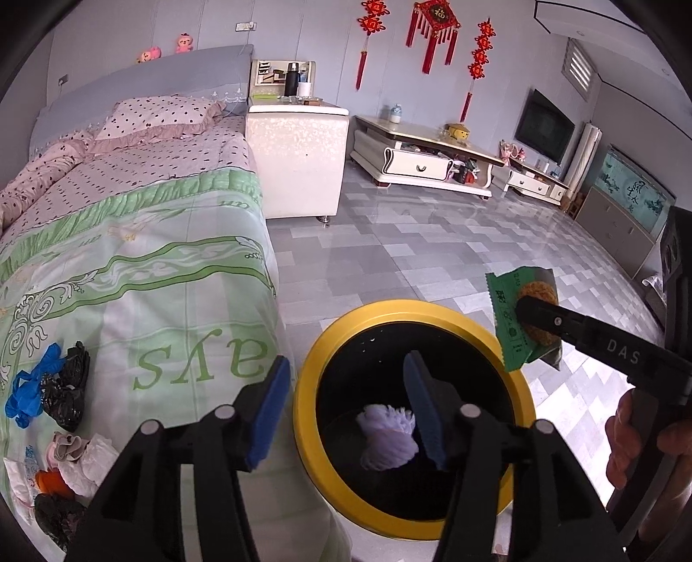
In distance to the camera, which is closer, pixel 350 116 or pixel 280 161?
pixel 280 161

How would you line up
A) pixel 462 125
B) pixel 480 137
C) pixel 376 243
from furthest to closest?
1. pixel 480 137
2. pixel 462 125
3. pixel 376 243

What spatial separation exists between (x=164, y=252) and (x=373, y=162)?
6.171 ft

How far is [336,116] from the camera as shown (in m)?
0.996

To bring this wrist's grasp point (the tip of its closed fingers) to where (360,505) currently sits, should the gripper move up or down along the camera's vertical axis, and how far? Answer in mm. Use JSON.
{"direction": "down", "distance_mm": 126}

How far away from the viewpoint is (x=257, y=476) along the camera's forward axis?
18.1 centimetres

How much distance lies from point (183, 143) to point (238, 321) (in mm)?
1130

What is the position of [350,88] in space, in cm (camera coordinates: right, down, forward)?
(3.8, -175.3, 176.7)

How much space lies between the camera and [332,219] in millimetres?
1410

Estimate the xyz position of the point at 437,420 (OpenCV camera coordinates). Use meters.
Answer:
(0.030, 0.042, 0.078)

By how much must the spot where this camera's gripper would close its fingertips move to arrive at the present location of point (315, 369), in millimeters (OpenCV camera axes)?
(-28, 35, 108)

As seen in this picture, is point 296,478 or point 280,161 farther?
point 280,161

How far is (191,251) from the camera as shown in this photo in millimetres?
352

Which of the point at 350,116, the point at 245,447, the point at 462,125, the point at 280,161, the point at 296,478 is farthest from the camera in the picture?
the point at 462,125

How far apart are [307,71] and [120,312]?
6.443ft

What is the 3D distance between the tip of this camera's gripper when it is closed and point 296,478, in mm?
151

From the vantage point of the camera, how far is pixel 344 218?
57.02 inches

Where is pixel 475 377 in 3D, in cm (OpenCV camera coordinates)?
(17.4, 11.1, 31.6)

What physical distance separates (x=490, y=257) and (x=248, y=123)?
1497 mm

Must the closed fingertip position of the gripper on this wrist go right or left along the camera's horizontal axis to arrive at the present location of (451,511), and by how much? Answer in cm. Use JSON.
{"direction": "right", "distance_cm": 2.5}

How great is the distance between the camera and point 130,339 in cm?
24.1

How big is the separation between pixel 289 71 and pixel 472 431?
1948 millimetres

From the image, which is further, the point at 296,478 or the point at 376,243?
the point at 376,243

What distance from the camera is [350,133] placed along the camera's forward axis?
6.792 ft

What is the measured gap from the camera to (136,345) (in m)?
0.237

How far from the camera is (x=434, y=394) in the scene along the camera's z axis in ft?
0.296

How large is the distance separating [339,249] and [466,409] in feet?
3.868
